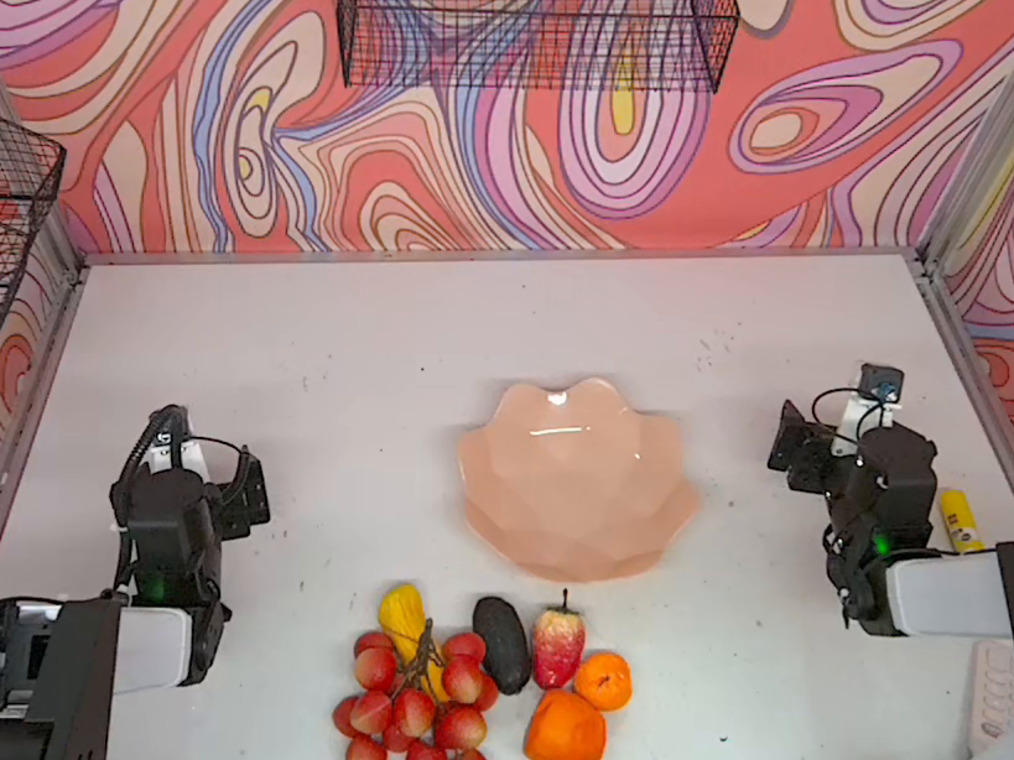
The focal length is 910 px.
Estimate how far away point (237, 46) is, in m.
1.044
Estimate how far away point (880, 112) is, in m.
1.122
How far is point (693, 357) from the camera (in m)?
1.132
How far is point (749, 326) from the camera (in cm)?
117.1
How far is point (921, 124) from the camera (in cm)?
114.0
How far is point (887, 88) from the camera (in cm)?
110.2
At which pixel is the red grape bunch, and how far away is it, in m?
(396, 707), 0.791 m
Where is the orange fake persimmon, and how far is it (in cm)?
(566, 729), 78.3 cm
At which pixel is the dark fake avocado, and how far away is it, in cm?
(508, 654), 84.5 cm
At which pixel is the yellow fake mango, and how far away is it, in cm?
(403, 610), 87.1 cm
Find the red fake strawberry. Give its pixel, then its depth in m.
(559, 635), 0.853 m
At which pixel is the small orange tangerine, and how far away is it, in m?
(603, 678), 0.832 m
